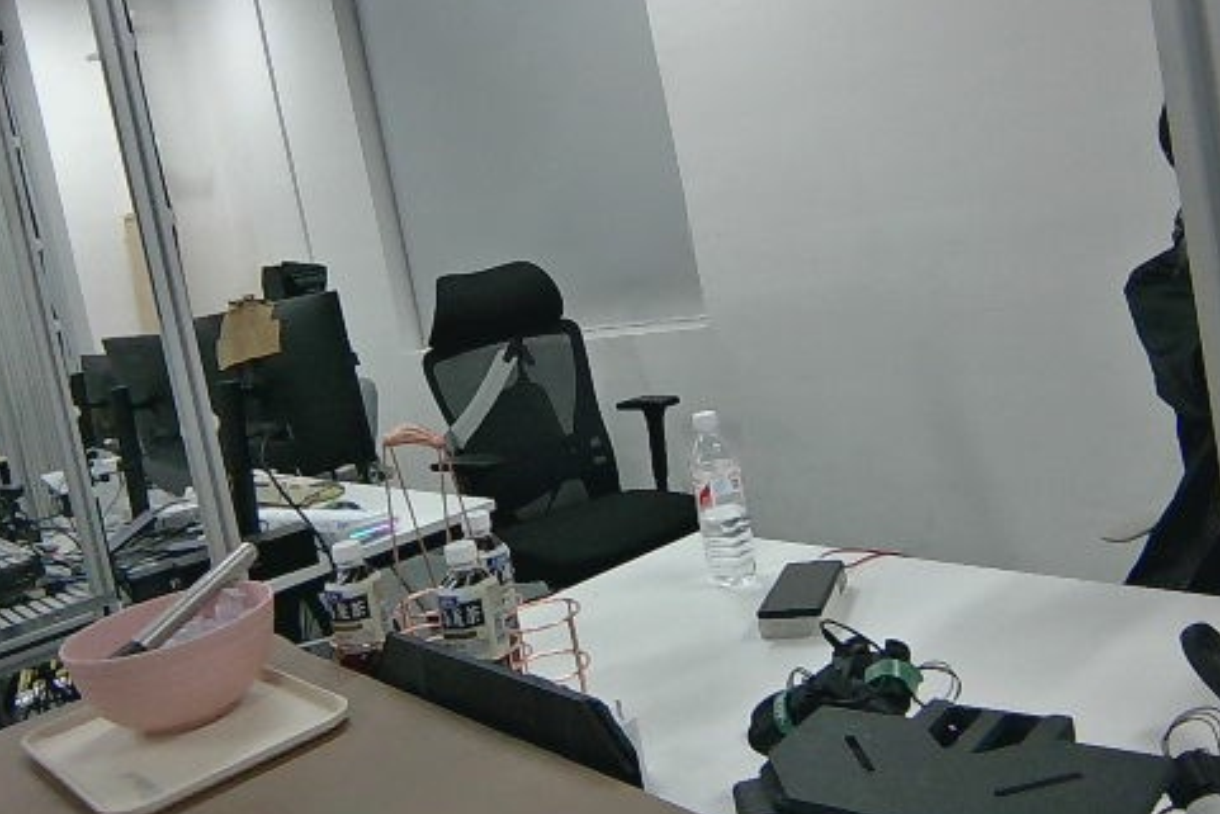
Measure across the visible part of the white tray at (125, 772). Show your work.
True size ≈ 26.0 cm
Opposite edges: (56, 775), (343, 713)
Apparent size = √((343 - 56)² + (775 - 713)²) = 294 px
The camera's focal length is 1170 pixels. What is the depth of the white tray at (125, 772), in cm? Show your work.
Depth = focal length × true size / apparent size = 1170 × 26.0 / 294 = 103.5 cm
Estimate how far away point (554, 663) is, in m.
1.343
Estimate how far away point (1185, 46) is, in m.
0.416
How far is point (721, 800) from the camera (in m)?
0.990
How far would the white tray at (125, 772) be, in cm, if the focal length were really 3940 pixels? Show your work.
Depth = focal length × true size / apparent size = 3940 × 26.0 / 294 = 348.4 cm
